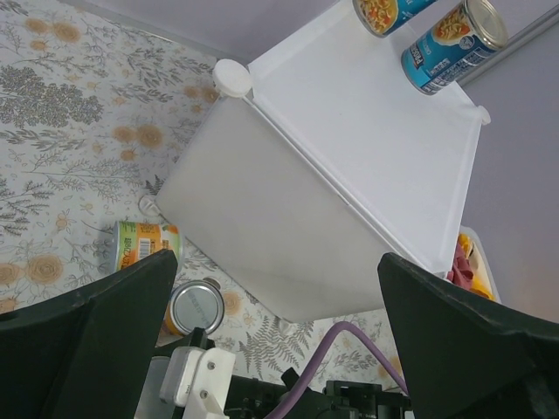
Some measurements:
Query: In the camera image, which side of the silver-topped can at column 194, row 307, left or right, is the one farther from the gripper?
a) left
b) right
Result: a
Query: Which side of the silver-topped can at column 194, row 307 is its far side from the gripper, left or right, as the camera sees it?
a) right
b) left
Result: b
